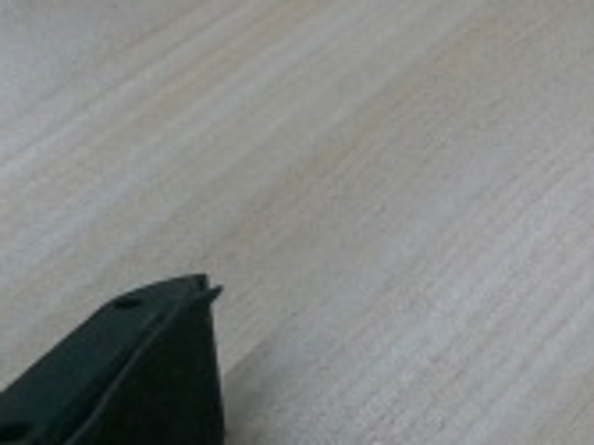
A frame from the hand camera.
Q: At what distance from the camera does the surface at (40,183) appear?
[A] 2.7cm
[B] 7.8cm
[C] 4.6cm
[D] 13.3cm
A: [D]
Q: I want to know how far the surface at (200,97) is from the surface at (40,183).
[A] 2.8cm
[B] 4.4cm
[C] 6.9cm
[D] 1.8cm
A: [A]
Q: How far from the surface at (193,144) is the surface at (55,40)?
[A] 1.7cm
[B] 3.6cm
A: [B]
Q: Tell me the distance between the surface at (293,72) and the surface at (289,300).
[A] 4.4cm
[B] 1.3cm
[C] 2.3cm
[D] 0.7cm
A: [A]
